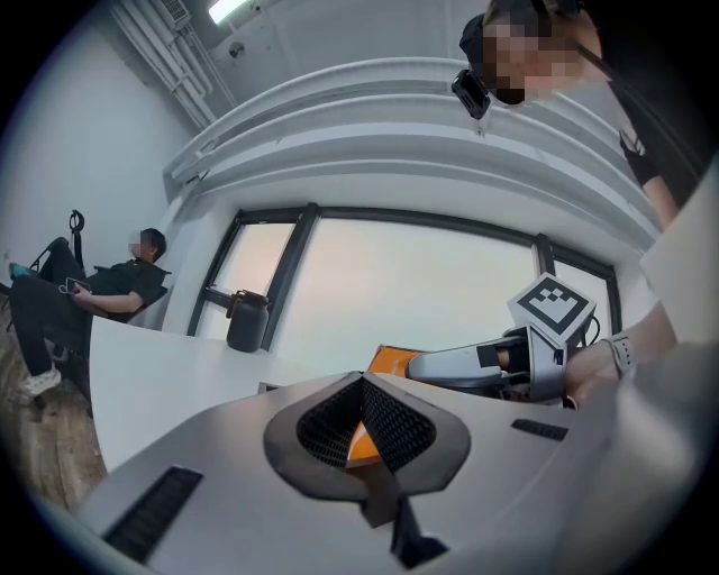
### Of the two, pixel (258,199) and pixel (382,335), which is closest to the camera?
pixel (382,335)

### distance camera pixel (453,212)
944mm

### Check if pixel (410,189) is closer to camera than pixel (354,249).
yes

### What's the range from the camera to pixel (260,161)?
1100mm

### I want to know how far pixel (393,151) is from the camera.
870mm

